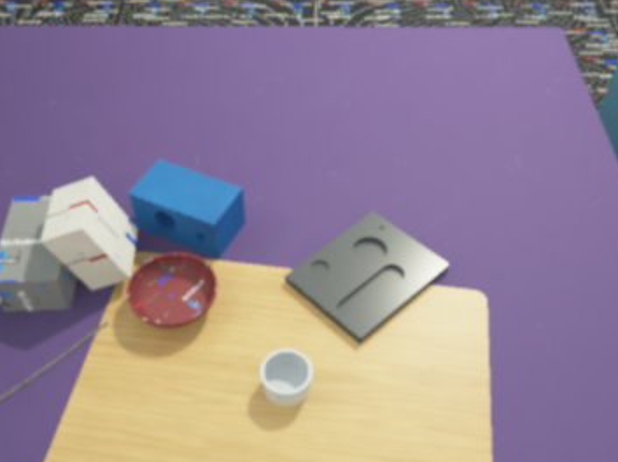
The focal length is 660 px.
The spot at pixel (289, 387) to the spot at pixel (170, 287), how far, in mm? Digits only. 169
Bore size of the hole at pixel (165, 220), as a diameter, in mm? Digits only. 27
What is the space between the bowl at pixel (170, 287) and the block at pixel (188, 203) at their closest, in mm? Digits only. 26
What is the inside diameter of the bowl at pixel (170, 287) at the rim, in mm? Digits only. 87
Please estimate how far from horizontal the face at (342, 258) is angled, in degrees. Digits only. 0
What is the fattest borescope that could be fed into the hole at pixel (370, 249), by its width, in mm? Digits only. 37
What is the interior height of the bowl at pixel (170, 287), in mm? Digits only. 20
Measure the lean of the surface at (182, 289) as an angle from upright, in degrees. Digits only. 90
